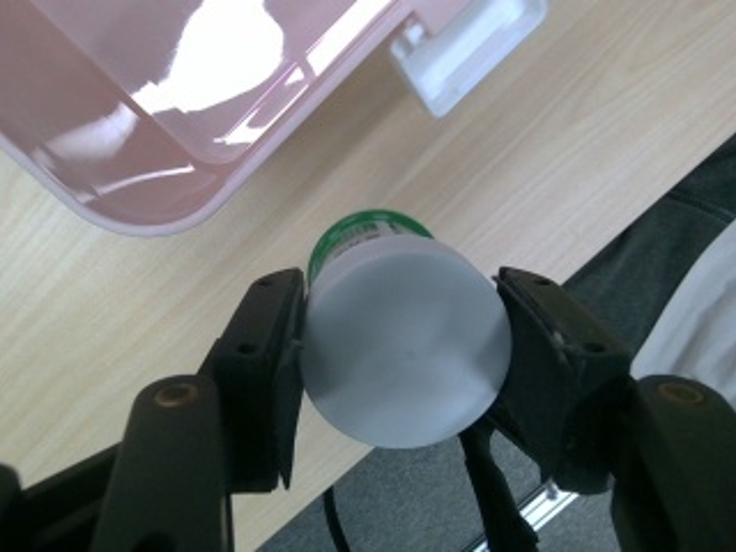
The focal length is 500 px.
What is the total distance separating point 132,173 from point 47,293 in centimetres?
13.2

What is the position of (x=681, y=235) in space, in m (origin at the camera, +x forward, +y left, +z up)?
(0.375, -0.232, 0.030)

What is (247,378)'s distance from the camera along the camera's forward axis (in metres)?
0.072

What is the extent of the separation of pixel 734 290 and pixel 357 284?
37.5 cm

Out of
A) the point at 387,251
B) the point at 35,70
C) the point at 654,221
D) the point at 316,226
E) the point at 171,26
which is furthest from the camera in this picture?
the point at 654,221

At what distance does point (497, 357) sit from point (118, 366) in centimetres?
23.8

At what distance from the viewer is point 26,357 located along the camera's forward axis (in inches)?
10.10

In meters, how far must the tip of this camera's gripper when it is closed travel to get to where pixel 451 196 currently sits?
0.167

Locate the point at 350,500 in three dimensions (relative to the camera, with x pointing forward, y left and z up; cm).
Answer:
(106.1, 3.7, -47.8)

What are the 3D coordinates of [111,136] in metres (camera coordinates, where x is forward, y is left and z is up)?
(0.172, 0.090, 0.049)

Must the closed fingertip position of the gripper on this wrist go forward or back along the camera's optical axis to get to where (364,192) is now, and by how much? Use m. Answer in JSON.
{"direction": "forward", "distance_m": 0.146}

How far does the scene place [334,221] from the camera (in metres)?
0.262

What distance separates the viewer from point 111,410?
10.80 inches

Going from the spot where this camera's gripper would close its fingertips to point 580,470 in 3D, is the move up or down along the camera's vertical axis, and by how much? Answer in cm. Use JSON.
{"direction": "down", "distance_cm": 2.3}

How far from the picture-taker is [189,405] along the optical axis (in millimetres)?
65

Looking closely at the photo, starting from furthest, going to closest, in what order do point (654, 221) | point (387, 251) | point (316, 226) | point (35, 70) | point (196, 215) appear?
1. point (654, 221)
2. point (316, 226)
3. point (35, 70)
4. point (196, 215)
5. point (387, 251)

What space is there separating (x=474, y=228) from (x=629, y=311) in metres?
0.169

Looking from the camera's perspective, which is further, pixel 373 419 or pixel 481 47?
pixel 481 47

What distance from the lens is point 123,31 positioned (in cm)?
21.9

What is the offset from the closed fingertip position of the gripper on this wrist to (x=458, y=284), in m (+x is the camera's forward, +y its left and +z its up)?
(-0.024, -0.010, 0.006)

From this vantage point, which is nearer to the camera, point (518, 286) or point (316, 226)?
point (518, 286)

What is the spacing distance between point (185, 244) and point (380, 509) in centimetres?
98.4

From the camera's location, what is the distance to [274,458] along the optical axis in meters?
0.077

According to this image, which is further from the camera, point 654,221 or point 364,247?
point 654,221

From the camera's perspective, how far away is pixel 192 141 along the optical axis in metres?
0.238

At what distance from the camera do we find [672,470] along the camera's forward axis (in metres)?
0.058

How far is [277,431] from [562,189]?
246 mm
